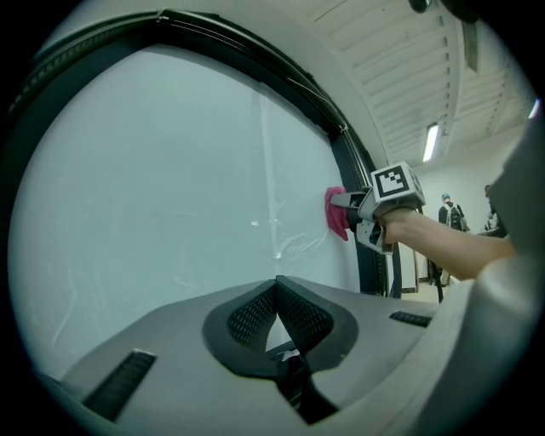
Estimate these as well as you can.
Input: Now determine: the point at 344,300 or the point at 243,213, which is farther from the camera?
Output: the point at 243,213
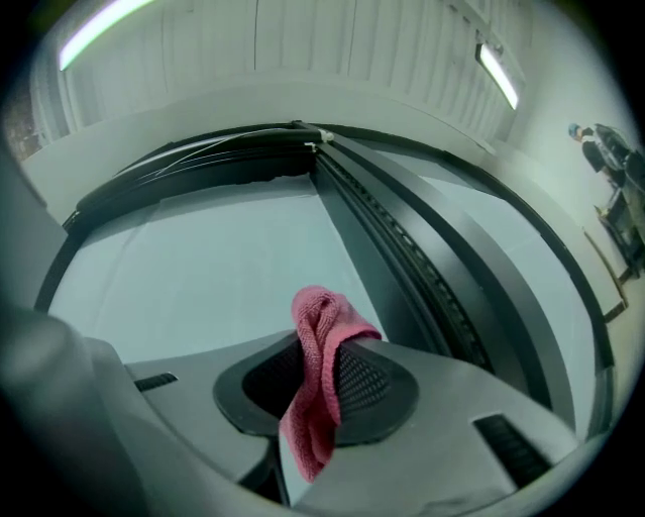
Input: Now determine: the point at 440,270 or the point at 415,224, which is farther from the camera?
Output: the point at 415,224
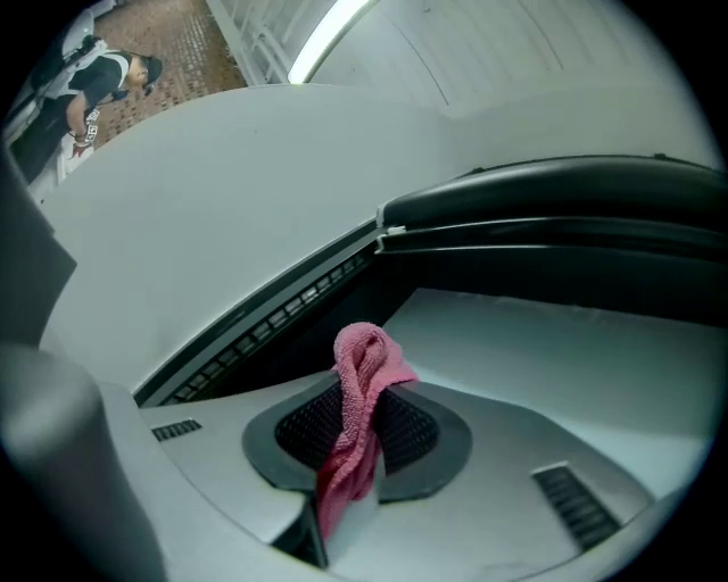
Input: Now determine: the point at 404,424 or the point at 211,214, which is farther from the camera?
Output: the point at 211,214
